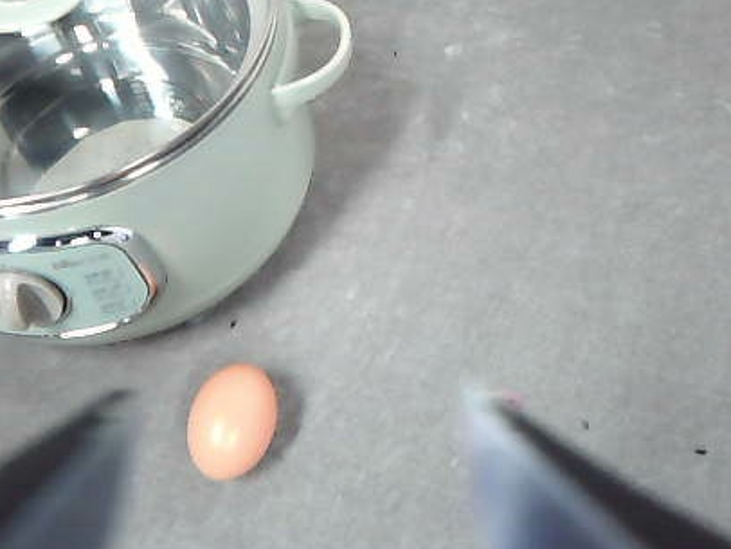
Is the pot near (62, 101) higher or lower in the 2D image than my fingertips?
Higher
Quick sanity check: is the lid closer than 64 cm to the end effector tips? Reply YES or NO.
YES
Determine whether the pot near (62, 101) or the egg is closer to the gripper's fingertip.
The egg
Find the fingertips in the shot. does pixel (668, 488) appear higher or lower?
Lower
